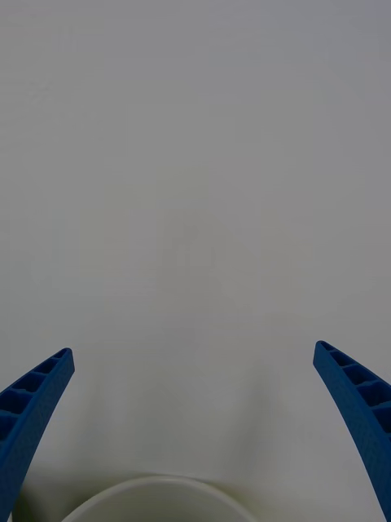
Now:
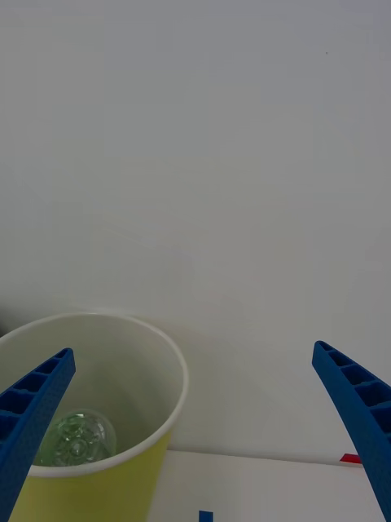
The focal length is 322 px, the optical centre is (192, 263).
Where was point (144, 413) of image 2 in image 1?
out of view
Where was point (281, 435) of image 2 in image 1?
out of view
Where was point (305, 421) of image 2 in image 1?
out of view
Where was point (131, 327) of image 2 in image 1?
[211, 502]
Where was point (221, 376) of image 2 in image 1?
out of view
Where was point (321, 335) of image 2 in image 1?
out of view
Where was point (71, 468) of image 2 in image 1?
out of view
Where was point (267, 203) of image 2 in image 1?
out of view
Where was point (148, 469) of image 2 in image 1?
out of view
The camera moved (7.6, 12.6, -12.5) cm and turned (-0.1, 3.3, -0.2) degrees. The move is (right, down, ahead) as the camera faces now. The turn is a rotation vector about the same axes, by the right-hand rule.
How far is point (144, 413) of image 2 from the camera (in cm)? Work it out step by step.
In image 1: out of view, so can't triangulate
Depth ≈ 43.4 cm
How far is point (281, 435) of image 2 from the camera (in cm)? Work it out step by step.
In image 1: out of view, so can't triangulate
Depth ≈ 49.1 cm
